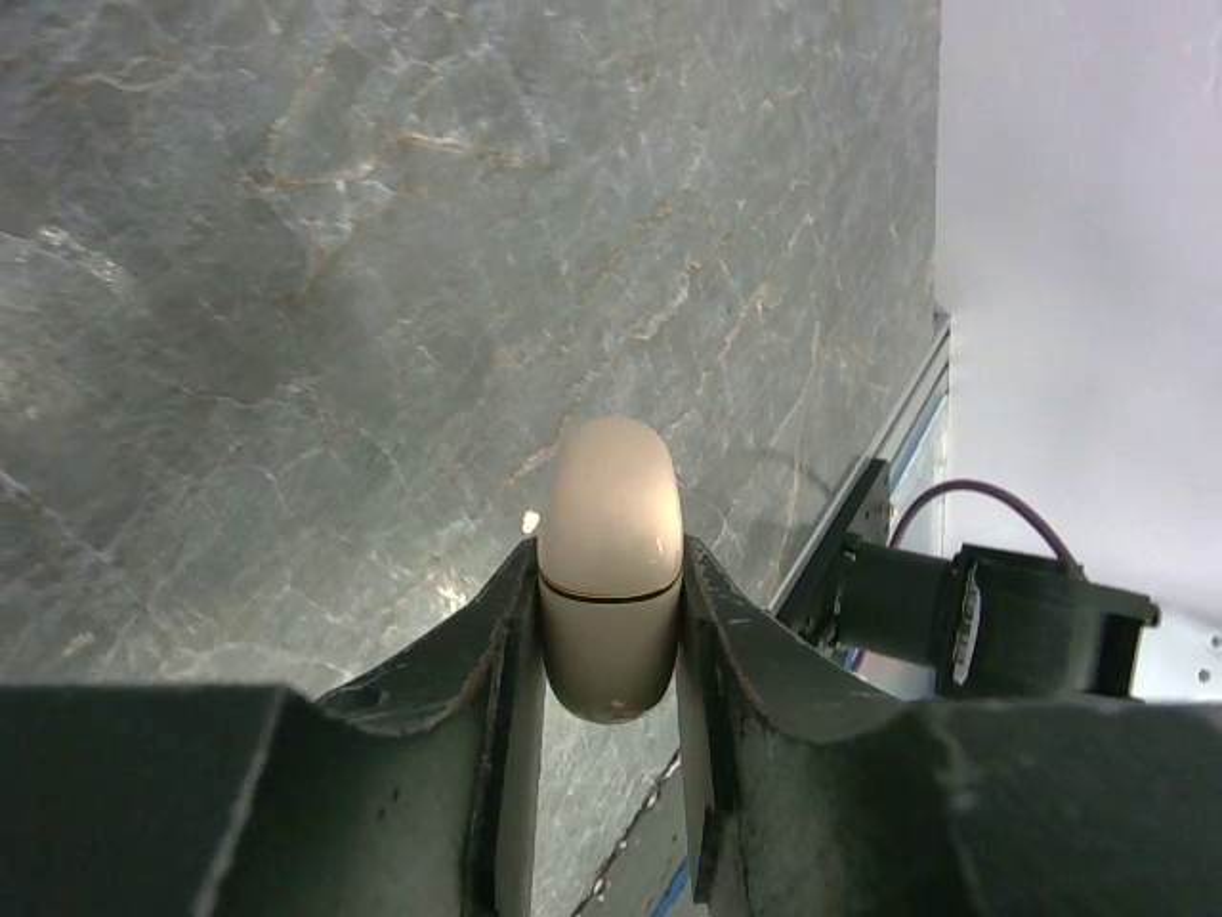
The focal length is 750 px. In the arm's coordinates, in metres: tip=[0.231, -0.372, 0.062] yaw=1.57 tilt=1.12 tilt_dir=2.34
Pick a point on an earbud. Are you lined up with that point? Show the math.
Earbud: pixel (613, 520)
Where the gripper would land if it went straight down: (426, 515)
Error right in the image: about -0.025 m (measured in the arm's xy plane; from this camera angle, the point appears right of the landing spot)
Error up in the image: about 0.016 m
Image right, in the arm's axes = (cos(yaw), sin(yaw)) = (cos(1.57), sin(1.57)) = (0.001, 1.000)
Image up, in the arm's axes = (-sin(yaw), cos(yaw)) = (-1.000, 0.001)
Move = error right * image right + error up * image up = -0.025 * (0.001, 1.000) + 0.016 * (-1.000, 0.001) = (-0.016, -0.025) m
New position = tip + move = (0.231, -0.372) + (-0.016, -0.025) = (0.215, -0.397) m
Distance to move = sqrt((-0.016)^2 + (-0.025)^2) = 0.030 m
Lined up (within 0.02 m)? 0.030 >= 0.02, so no
